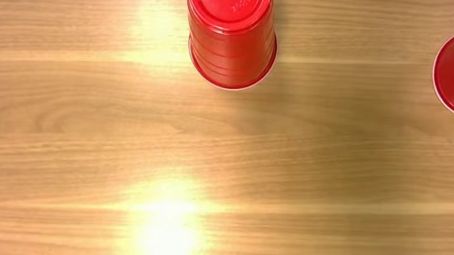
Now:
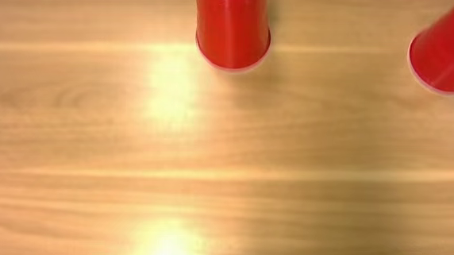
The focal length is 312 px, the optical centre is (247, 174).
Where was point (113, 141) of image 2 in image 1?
[103, 170]
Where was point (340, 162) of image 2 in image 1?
[347, 194]
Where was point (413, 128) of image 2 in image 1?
[427, 156]
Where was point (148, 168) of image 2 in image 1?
[143, 200]
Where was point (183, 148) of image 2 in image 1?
[180, 178]
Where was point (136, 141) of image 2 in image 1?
[129, 171]
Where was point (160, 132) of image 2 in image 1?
[154, 161]
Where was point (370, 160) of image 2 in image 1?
[378, 191]
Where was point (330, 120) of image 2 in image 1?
[339, 147]
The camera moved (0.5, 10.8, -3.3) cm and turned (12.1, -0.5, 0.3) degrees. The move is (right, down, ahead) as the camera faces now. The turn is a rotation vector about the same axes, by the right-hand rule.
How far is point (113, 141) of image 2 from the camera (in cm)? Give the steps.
In image 1: (103, 170)
Lens distortion: small
Without the rotation = (103, 170) rotated by (-12.1, 0.5, -0.3) degrees = (104, 237)
Shift in y = 237 - 141 = 96 px
Pixels from centre = 237 - 174 = 63 px
Depth = (focal length × move down - pixels from centre × move ahead) / shift = (312 × 10.8 - 63 × (-3.3)) / 96 = (3369.6 - (-207.9)) / 96 = 3577.5 / 96 = 37.3 cm
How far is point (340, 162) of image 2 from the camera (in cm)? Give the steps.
In image 1: (347, 194)
Lens distortion: small
Without the rotation = (347, 194) rotated by (-12.1, 0.5, -0.3) degrees = (354, 262)
Shift in y = 262 - 162 = 100 px
Pixels from centre = 262 - 174 = 88 px
Depth = (focal length × move down - pixels from centre × move ahead) / shift = (312 × 10.8 - 88 × (-3.3)) / 100 = (3369.6 - (-290.4)) / 100 = 3660 / 100 = 36.6 cm
